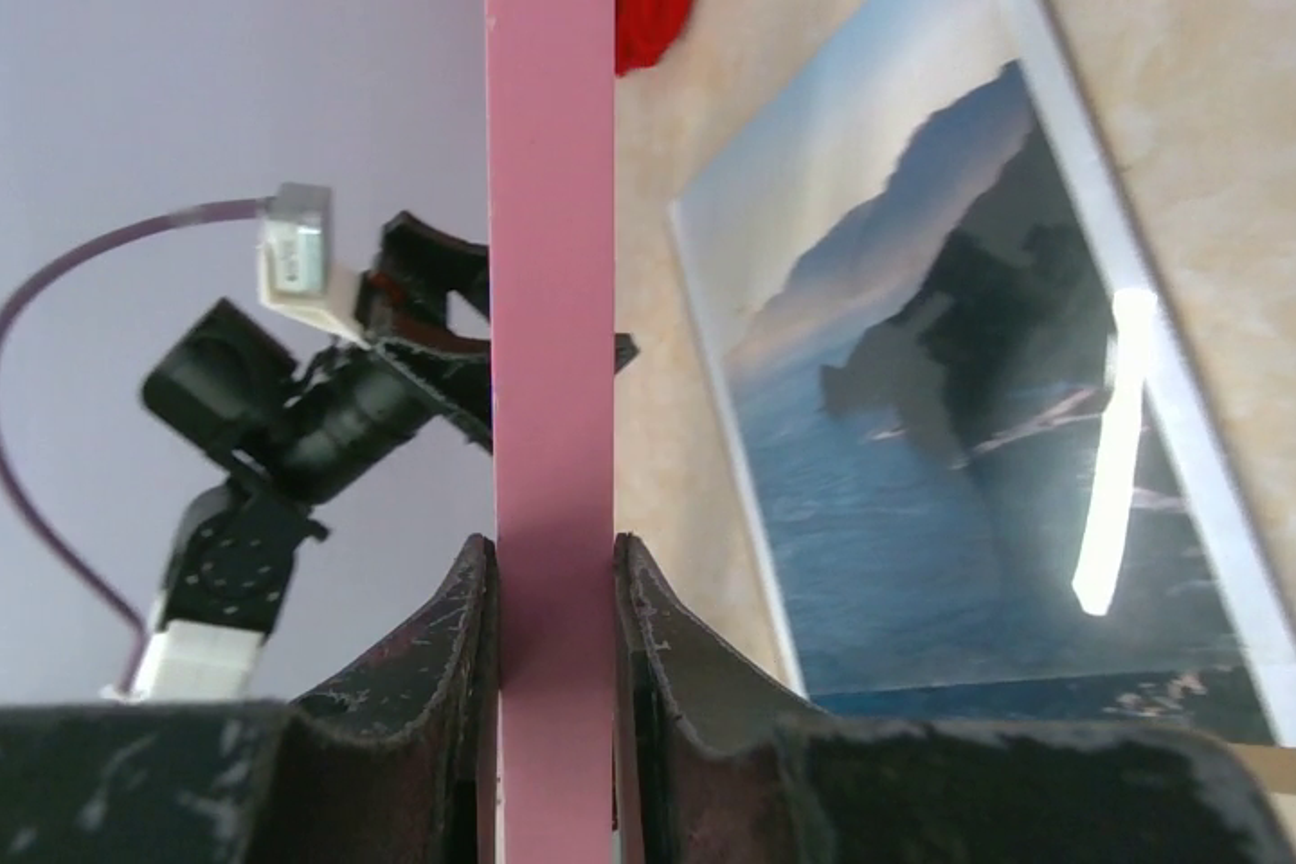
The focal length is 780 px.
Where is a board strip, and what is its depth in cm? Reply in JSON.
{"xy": [546, 36], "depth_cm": 11.2}
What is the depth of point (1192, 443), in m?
0.310
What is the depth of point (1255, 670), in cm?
29.8
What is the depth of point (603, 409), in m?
0.121
